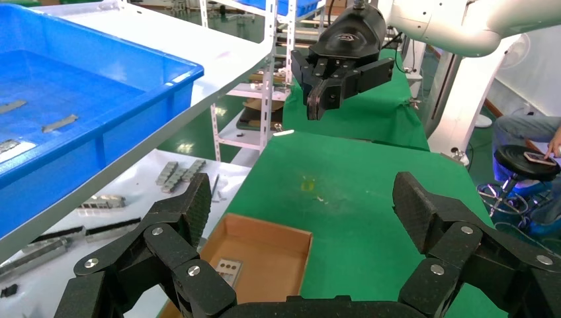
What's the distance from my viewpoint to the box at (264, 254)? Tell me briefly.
Depth: 561 millimeters.

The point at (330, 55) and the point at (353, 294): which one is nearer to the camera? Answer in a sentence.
The point at (330, 55) is closest.

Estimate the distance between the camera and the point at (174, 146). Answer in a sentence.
It's 2247 millimeters away.

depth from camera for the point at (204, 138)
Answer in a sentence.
I'd estimate 2375 millimeters.

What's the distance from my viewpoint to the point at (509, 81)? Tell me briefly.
Roughly 3049 millimeters from the viewpoint.

